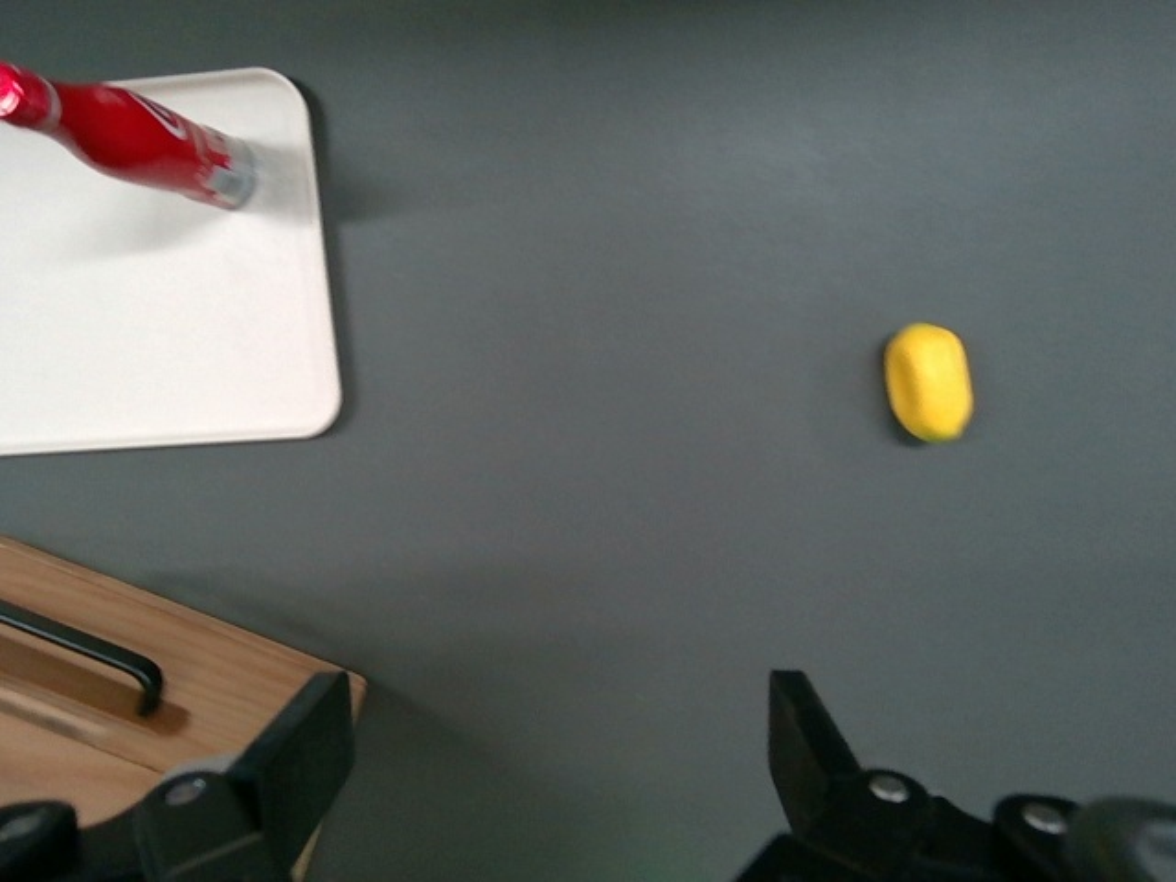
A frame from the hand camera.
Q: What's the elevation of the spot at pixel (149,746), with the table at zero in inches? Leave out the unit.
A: 5.5
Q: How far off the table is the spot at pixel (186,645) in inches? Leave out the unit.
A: 1.8
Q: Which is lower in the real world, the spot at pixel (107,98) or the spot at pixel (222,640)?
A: spot at pixel (222,640)
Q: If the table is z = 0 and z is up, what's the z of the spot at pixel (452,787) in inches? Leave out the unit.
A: 0.0
